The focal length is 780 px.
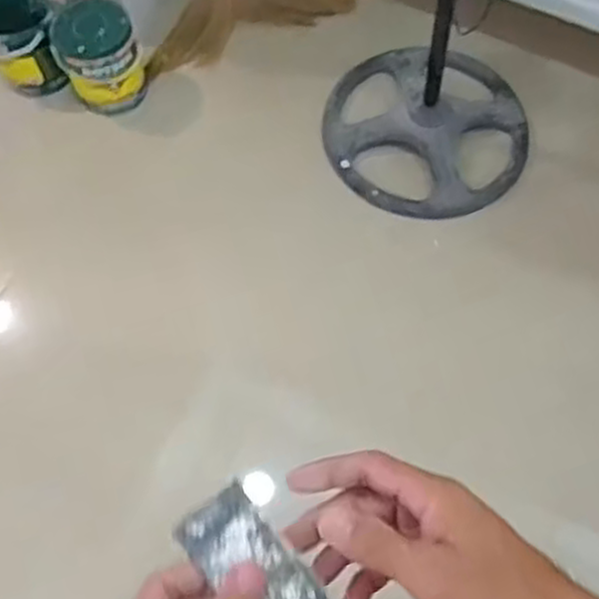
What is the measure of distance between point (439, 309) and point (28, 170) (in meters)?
1.12

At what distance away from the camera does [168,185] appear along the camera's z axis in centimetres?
199.0

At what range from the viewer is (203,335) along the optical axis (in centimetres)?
211.9

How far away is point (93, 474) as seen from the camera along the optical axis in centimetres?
203.8

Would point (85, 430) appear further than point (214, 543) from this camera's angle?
Yes

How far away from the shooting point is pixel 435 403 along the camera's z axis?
230.1 centimetres

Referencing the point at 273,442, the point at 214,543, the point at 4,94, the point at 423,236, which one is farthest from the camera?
the point at 273,442

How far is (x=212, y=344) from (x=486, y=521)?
1.76 m

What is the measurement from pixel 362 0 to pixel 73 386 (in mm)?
1210

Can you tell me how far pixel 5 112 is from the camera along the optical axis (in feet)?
6.10

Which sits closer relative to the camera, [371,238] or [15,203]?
[15,203]

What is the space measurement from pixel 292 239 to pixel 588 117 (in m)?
0.84

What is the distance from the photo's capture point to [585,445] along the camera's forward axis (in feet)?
6.98

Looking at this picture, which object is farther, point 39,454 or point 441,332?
point 441,332

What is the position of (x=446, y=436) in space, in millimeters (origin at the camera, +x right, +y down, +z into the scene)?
(436, 405, 2320)

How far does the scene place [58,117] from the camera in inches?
74.39

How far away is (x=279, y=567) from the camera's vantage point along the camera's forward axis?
1.368 ft

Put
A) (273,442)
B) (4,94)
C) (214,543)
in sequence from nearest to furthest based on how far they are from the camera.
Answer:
(214,543)
(4,94)
(273,442)

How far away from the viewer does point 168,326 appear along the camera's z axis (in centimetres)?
207.7

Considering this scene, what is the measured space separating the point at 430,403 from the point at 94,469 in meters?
0.93

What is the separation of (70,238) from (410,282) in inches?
35.25

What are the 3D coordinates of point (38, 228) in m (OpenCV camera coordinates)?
(-0.611, -0.170, 1.918)

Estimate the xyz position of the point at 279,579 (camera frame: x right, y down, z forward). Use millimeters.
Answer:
(-9, 144, 416)
